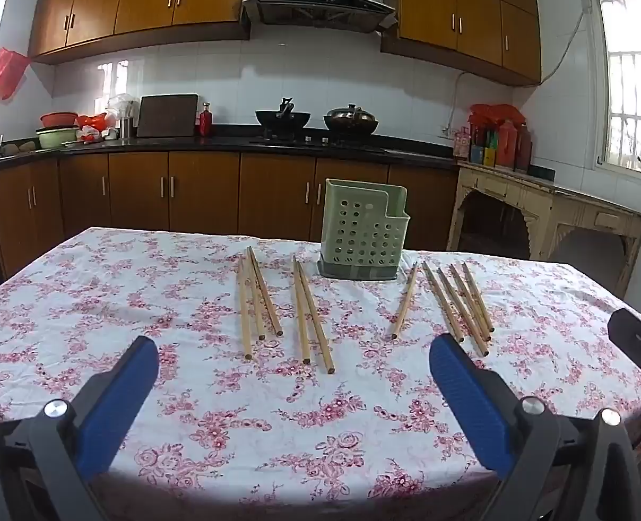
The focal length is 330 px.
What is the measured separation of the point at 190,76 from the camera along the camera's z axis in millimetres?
1798

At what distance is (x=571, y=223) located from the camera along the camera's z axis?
36.29 inches

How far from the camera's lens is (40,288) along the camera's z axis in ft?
1.100

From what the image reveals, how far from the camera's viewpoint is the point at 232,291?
0.426 meters

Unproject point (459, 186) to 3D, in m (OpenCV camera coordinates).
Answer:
(0.744, -0.384, 1.589)

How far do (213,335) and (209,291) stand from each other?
0.101 meters

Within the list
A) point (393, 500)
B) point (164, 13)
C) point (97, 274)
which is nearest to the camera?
point (393, 500)

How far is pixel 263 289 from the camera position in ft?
1.428

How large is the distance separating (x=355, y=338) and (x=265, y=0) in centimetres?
178.2

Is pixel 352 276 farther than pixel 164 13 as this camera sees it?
No

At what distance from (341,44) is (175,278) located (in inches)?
80.06

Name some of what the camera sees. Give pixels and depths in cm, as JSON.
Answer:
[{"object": "pale green perforated utensil holder", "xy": [364, 229], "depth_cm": 47.8}, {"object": "worktop", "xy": [213, 428], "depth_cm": 21.8}]

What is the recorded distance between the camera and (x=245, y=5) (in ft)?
4.505

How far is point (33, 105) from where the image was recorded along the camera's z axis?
4.835 feet

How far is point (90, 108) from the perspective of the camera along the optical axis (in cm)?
176.3

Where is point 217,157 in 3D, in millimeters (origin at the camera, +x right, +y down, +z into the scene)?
(-504, -511, 1499)

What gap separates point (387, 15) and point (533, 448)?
6.590 feet

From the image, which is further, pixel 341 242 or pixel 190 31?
pixel 190 31
